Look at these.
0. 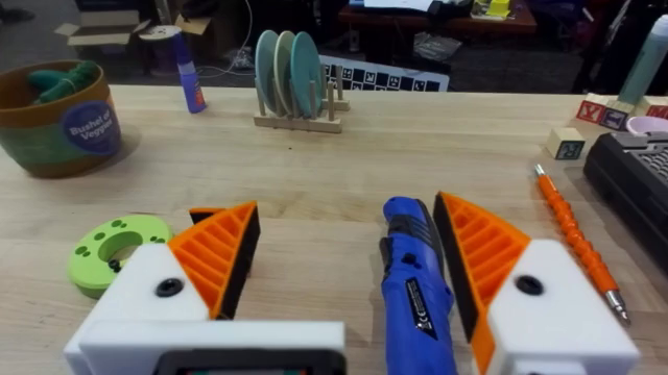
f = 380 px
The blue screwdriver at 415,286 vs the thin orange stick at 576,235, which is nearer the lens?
The blue screwdriver

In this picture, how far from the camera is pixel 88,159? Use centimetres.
46.6 centimeters

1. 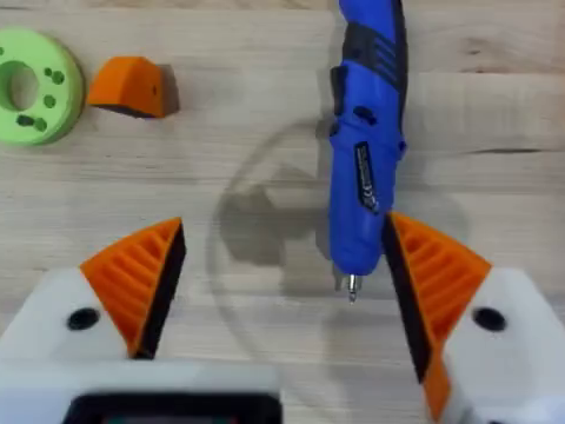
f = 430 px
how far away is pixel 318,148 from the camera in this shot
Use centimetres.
34.3 centimeters

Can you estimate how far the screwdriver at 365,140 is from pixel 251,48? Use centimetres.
11.9 centimeters

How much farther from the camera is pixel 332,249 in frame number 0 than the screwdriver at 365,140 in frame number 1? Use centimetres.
7.7 centimeters

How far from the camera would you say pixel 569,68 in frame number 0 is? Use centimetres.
264.0 centimeters

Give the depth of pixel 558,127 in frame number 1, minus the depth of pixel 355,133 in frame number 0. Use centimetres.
-20.9 centimeters

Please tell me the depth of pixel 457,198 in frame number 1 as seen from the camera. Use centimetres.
34.3 centimeters

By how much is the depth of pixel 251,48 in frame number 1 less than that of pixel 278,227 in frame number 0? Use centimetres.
6.5 centimeters

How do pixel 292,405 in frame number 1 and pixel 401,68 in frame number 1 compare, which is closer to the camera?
Pixel 401,68 in frame number 1

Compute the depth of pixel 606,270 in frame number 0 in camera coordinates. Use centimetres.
33.8 centimeters

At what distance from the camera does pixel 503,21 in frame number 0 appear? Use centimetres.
128.8 centimeters

